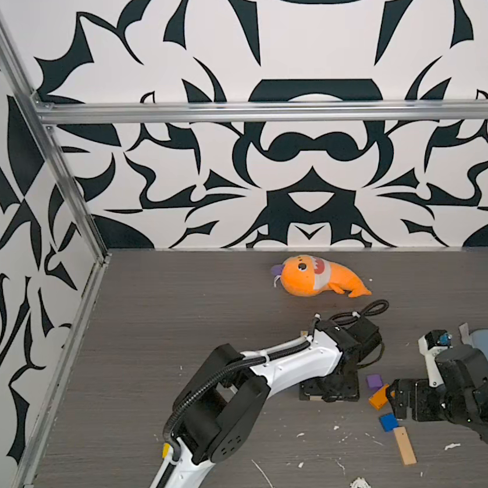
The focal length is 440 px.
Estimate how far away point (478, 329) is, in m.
1.041
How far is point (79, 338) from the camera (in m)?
1.088
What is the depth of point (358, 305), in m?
1.117
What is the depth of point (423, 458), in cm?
85.2
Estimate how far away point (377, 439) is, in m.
0.893
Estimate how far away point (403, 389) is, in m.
0.723
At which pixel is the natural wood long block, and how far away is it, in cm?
(405, 444), 88.3 cm
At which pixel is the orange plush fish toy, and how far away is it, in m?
(299, 275), 1.066 m
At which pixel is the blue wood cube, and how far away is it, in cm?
(389, 423), 90.3 cm
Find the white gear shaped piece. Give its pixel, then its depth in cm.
(360, 487), 83.3 cm
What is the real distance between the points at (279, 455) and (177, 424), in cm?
35.6
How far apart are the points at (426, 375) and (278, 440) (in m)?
0.347
